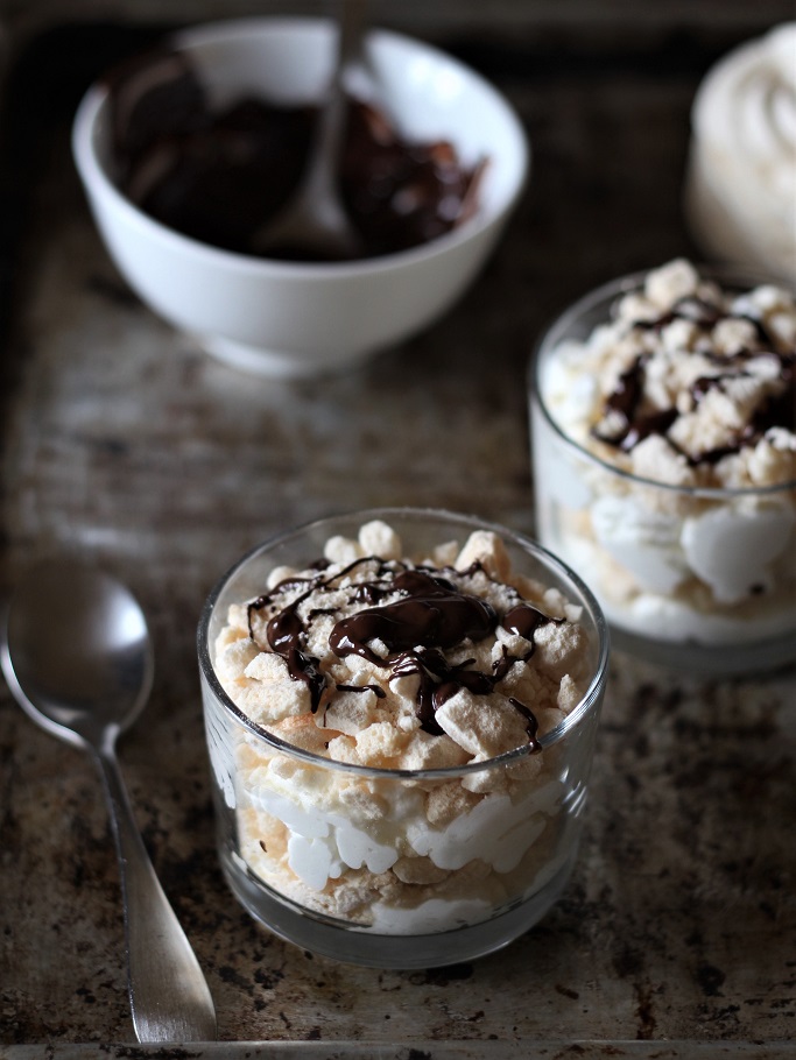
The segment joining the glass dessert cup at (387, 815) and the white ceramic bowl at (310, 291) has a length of 191 mm.
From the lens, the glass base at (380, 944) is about 409 mm away.
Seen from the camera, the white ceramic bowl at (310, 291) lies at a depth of 531 mm.
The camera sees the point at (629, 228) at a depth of 648 mm.
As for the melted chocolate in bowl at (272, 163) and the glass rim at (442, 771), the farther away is the melted chocolate in bowl.
